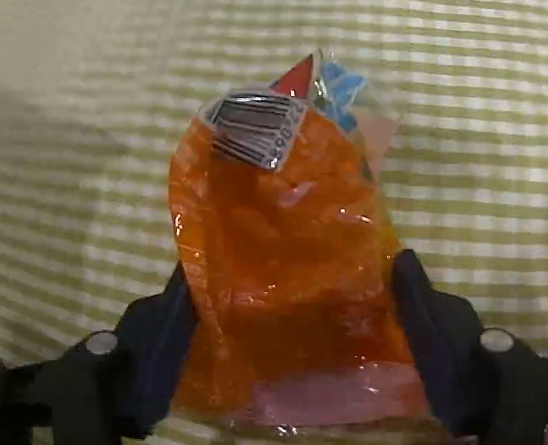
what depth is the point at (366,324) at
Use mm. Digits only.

109

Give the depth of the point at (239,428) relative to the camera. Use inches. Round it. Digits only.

6

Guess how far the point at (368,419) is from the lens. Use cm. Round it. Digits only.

12

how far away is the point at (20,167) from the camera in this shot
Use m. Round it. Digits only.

0.19

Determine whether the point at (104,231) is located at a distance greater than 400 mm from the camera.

No

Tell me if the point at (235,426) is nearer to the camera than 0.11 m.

No

